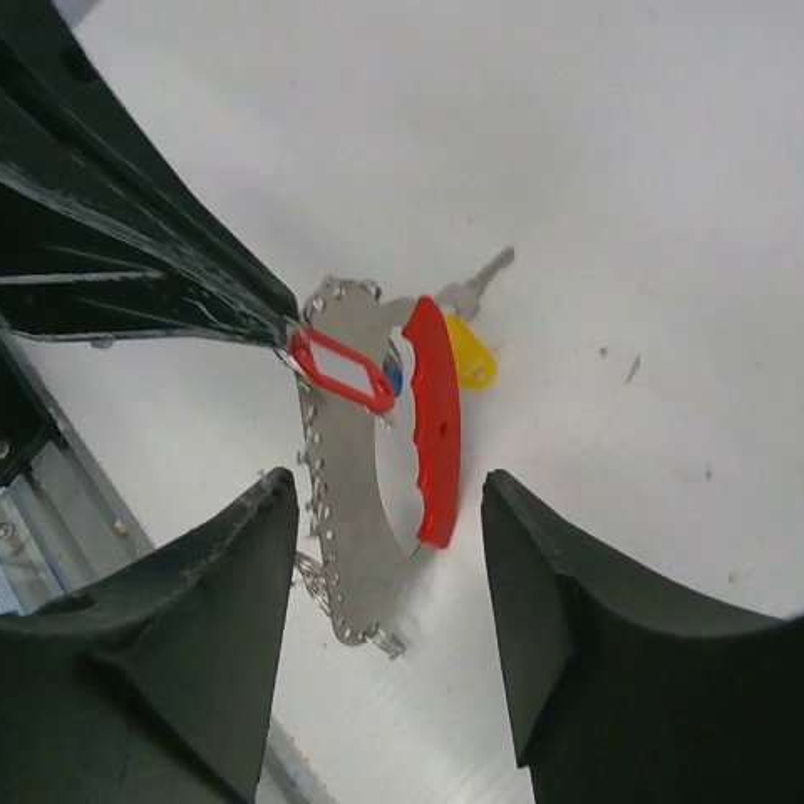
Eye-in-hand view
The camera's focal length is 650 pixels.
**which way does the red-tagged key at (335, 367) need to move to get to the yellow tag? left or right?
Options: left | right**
right

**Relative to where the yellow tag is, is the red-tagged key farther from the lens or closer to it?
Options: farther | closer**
closer

